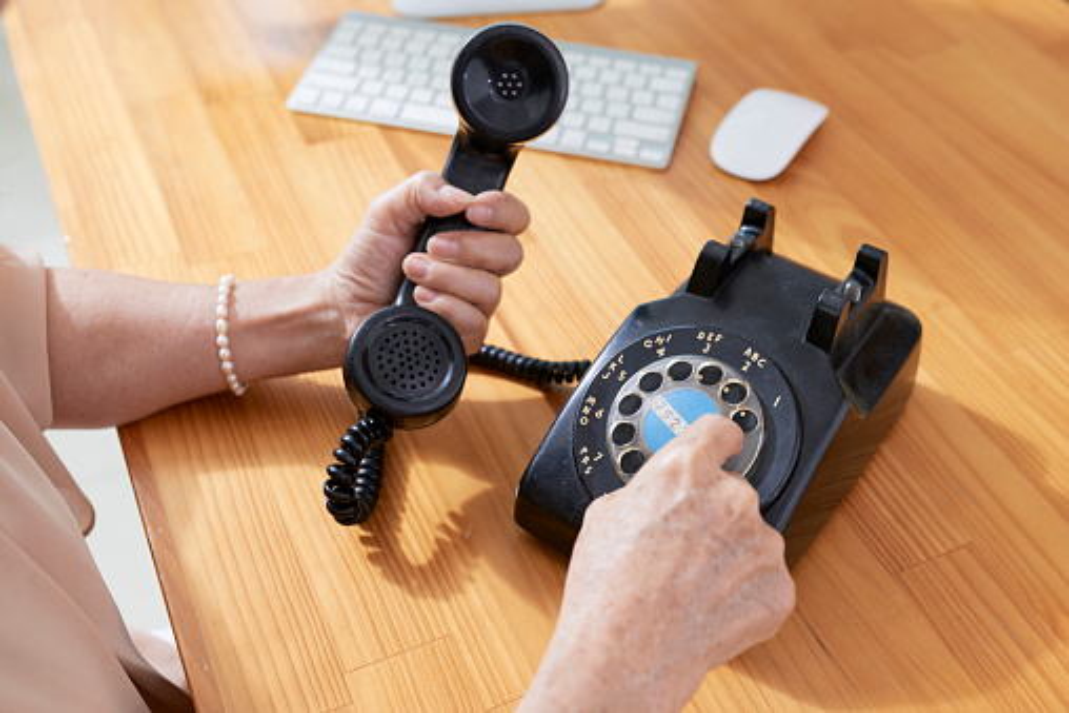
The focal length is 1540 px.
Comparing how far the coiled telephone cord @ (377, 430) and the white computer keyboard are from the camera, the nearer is the coiled telephone cord.
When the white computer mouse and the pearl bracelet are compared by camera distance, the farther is the white computer mouse.
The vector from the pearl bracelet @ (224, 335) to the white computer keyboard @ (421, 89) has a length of 27.3 centimeters.
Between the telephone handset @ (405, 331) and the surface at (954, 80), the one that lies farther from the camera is the surface at (954, 80).
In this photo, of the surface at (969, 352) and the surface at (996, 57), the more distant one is the surface at (996, 57).
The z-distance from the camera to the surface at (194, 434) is 82.7 centimeters.
